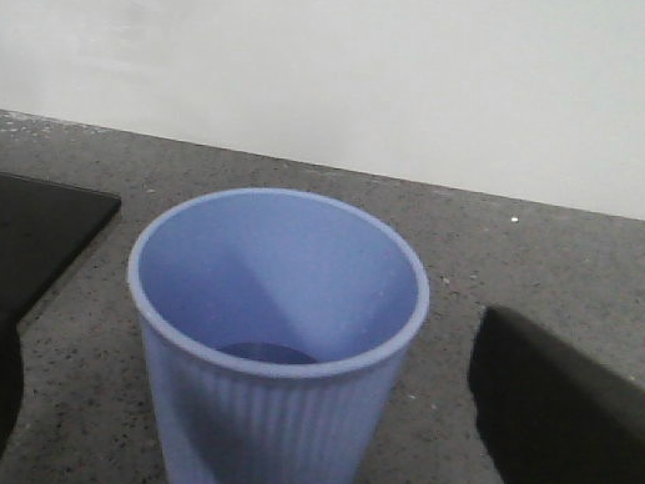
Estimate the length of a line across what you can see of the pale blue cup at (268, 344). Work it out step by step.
Real span ≈ 6.9 cm
Edge pixels: (144, 344), (408, 344)
Apparent span = 408 − 144 = 264 px
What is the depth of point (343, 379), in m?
0.148
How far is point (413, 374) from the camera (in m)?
0.288
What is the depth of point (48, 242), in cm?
33.8
